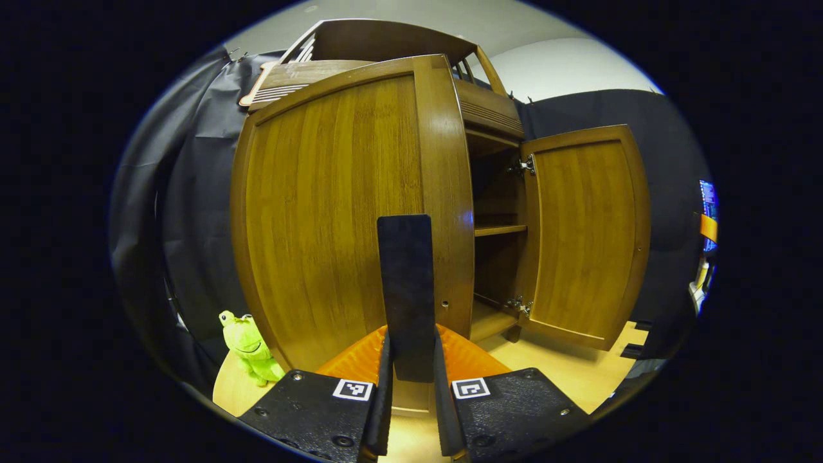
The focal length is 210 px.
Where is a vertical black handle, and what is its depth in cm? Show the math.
Pixel: (406, 295)
Opposite edges: (384, 300), (434, 298)
Apparent size = √((434 - 384)² + (300 - 298)²) = 50 px
True size ≈ 2.8 cm
Distance = focal length × true size / apparent size = 210 × 2.8 / 50 = 11.8 cm
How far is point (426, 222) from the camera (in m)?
0.104
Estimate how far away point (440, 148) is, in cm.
14.6
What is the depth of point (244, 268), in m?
0.191
